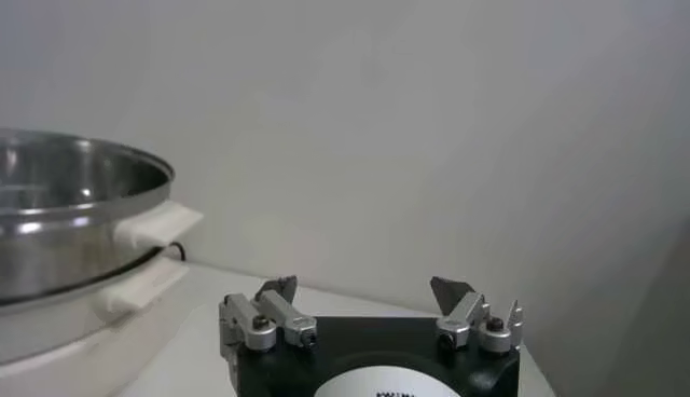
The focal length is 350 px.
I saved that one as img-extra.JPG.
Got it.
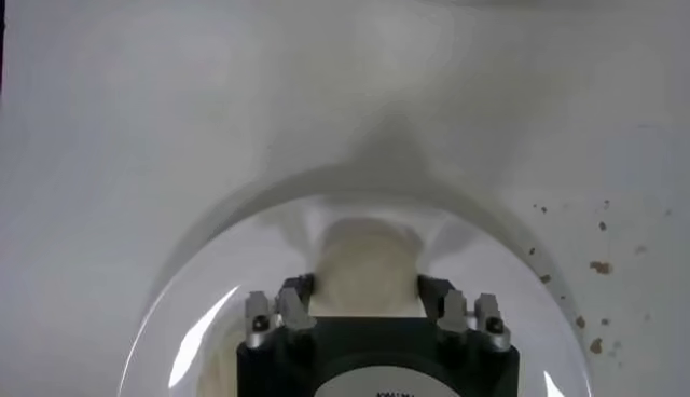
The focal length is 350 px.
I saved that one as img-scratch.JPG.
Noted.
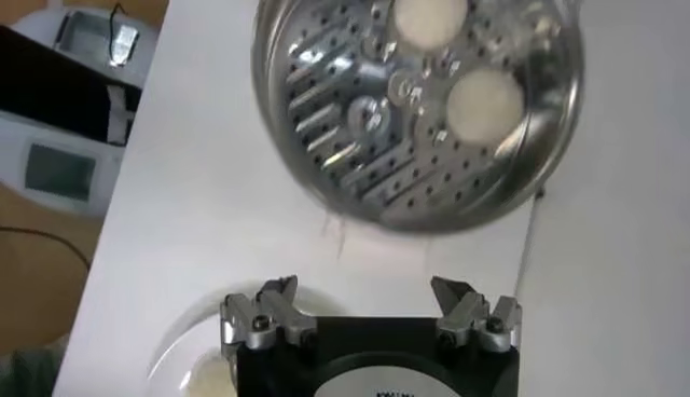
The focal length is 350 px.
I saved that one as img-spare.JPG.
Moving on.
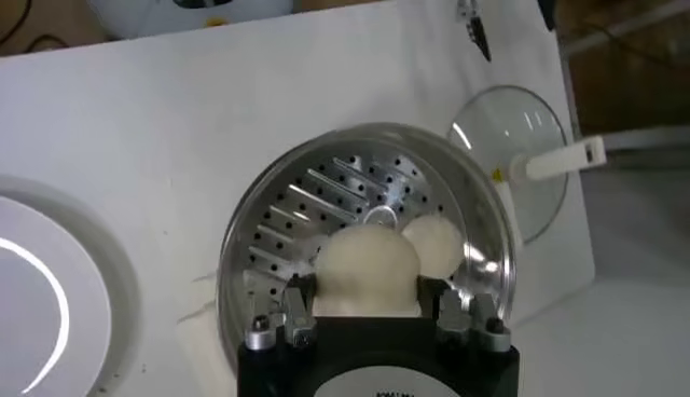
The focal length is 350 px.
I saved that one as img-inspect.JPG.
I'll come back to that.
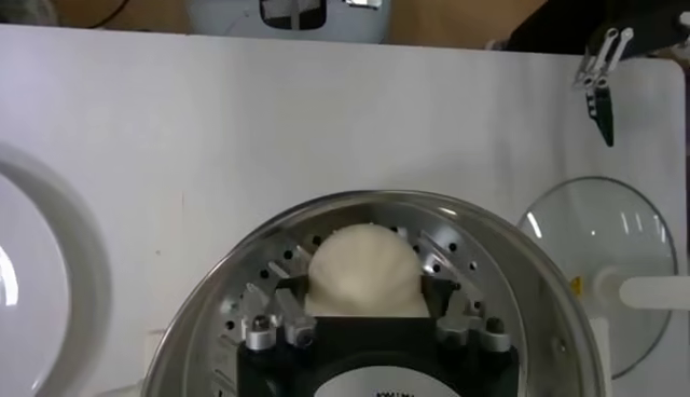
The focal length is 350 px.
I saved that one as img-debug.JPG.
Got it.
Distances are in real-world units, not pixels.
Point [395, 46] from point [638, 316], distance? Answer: That's roughly 53.1 centimetres.
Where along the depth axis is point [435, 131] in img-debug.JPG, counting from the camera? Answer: It's about 45.8 centimetres away.
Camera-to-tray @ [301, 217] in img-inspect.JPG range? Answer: The tray @ [301, 217] in img-inspect.JPG sits about 36.9 centimetres away.
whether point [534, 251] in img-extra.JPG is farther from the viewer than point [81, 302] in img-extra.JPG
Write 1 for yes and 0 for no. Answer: 1
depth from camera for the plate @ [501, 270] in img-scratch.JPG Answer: It's 23.6 centimetres away.
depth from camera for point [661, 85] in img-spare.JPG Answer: 56.9 centimetres or so.
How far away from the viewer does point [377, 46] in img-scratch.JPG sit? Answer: It's 25.9 centimetres away.
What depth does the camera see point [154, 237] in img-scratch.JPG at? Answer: Close to 25.8 centimetres.
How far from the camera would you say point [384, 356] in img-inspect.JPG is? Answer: Point [384, 356] in img-inspect.JPG sits about 14.0 centimetres away.
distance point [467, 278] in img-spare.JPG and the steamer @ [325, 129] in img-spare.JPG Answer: Approximately 32.0 centimetres.
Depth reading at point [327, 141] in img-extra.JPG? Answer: That's 57.0 centimetres.
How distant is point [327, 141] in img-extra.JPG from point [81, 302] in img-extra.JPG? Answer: Around 37.9 centimetres.
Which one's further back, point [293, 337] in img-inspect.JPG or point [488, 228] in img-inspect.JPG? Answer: Probably point [488, 228] in img-inspect.JPG.
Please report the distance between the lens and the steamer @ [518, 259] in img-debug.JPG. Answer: It's roughly 25.8 centimetres from the lens.
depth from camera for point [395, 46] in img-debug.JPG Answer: The camera is 44.7 centimetres from point [395, 46] in img-debug.JPG.
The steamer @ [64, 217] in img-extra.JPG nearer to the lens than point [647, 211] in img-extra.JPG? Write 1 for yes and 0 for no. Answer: 1
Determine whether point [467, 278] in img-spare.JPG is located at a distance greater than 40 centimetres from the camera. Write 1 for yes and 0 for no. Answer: 1
